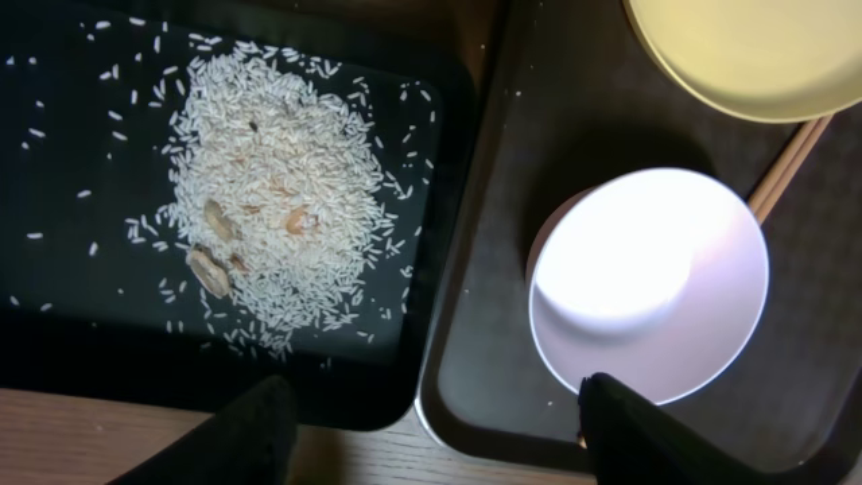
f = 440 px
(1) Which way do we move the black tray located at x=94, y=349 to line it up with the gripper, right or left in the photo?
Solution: Right
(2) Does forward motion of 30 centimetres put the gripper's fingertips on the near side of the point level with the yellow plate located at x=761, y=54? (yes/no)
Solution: No
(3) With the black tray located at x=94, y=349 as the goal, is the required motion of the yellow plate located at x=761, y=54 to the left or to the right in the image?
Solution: Left
